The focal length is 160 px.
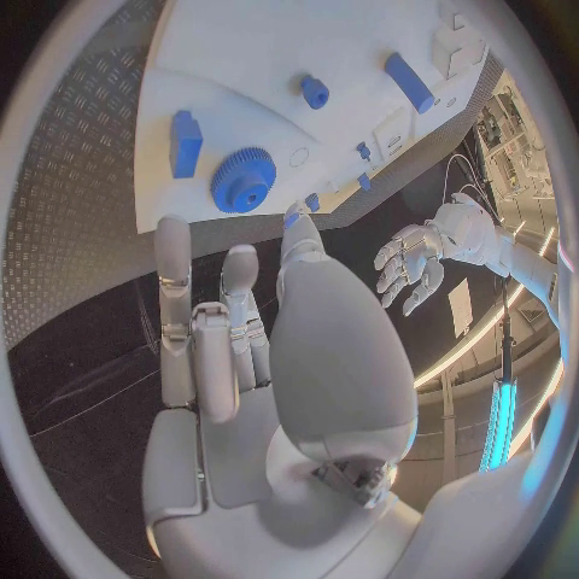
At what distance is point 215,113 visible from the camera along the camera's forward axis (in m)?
0.072

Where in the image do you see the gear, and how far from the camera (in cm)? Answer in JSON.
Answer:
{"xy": [246, 179], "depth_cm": 11.9}

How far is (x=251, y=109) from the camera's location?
8.1 cm

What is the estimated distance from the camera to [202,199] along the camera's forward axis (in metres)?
0.134

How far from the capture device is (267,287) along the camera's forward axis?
94.9cm

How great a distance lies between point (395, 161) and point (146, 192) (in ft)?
1.407

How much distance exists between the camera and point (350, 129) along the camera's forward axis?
140 millimetres

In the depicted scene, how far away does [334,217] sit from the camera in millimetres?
475

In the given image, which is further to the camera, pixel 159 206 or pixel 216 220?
pixel 216 220

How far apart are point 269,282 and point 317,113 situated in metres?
0.885

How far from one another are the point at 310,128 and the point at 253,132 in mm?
50

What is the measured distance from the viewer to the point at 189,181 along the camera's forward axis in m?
0.107

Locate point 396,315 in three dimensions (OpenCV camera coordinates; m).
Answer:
(0.763, 0.144, 0.951)

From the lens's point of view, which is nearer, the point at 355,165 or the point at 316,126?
the point at 316,126

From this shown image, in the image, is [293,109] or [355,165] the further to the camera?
[355,165]

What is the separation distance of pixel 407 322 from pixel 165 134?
1.280 meters

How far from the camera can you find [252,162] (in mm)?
113

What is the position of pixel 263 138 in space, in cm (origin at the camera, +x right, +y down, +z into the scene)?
(-1.7, -9.8, 10.9)
